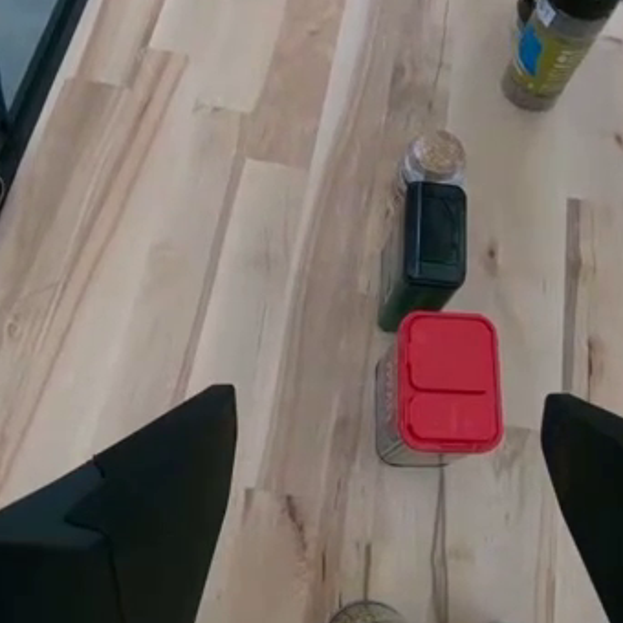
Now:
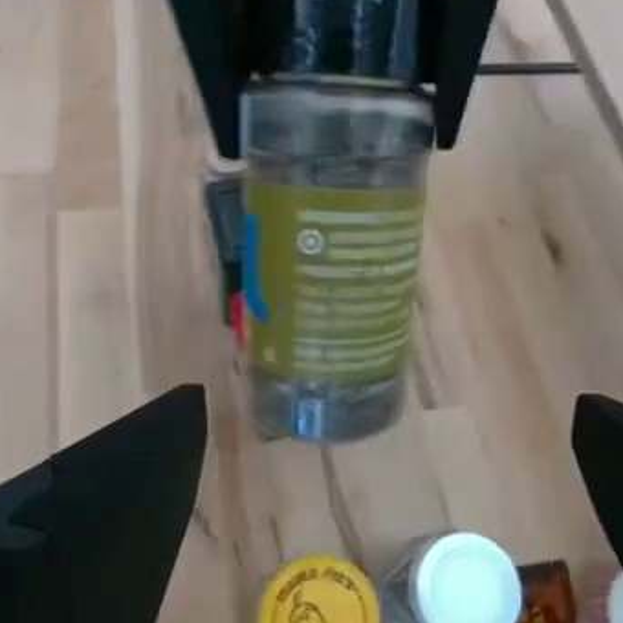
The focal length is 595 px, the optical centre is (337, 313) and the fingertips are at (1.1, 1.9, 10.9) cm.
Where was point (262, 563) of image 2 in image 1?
[345, 590]
